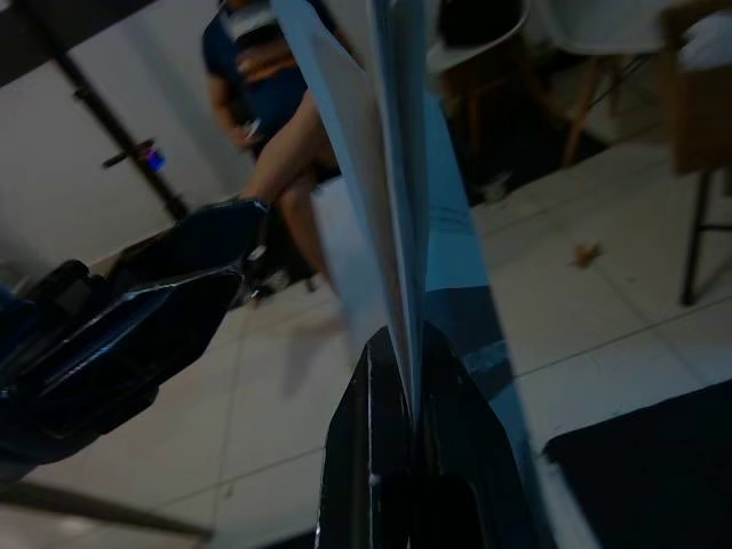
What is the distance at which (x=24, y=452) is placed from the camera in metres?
0.148

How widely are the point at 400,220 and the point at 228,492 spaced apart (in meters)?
1.162

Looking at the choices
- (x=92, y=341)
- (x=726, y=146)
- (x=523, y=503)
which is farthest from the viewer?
(x=726, y=146)

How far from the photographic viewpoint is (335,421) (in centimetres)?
7.4

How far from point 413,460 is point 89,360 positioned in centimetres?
10.3

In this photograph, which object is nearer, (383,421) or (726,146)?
(383,421)

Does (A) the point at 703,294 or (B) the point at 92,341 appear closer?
(B) the point at 92,341

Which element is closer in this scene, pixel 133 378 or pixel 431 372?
pixel 431 372

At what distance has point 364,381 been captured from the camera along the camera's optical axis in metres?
0.078

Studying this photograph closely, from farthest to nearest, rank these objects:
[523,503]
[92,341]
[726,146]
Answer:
[726,146] → [92,341] → [523,503]

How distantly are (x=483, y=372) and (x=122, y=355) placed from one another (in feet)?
0.332

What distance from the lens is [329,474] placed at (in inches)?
2.60

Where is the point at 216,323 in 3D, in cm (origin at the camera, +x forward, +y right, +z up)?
(14.6, -4.6, -1.8)

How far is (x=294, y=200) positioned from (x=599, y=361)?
72.9 cm

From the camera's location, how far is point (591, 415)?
2.820ft

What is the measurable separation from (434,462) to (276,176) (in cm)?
102.6

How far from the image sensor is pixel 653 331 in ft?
2.994

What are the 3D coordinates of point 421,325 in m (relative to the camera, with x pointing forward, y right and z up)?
(0.080, 0.010, -0.010)

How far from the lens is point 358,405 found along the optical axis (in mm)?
74

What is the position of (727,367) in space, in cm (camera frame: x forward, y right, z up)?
(81.7, 64.3, -17.9)

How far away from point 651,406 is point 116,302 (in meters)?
0.933

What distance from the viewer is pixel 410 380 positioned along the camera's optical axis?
78mm

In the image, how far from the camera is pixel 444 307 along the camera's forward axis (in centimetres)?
12.3
